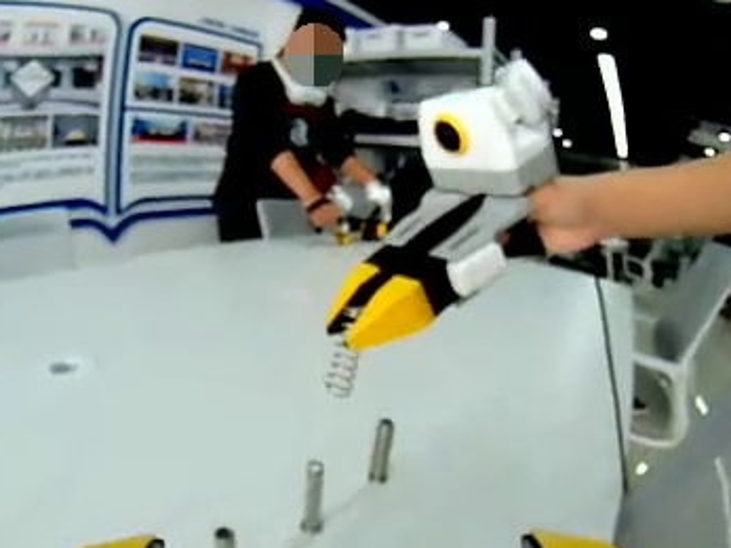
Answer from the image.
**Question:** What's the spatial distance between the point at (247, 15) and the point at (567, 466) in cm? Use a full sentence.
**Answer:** The point at (247, 15) and the point at (567, 466) are 294.4 cm apart.

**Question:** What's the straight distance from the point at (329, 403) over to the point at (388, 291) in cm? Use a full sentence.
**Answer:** A string stretched from the point at (329, 403) to the point at (388, 291) would measure 26.8 cm.

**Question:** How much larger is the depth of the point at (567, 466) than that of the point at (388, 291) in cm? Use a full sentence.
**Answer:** Relative to the point at (388, 291), the point at (567, 466) is further back by 14.3 cm.

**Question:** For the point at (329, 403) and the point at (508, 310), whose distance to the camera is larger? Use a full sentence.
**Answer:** Of the point at (329, 403) and the point at (508, 310), the one farther from the camera is the point at (508, 310).

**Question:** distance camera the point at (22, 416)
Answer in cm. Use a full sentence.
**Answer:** The depth at the point at (22, 416) is 34.2 cm.

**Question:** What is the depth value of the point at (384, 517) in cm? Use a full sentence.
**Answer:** The point at (384, 517) appears at a camera distance of 30.4 cm.

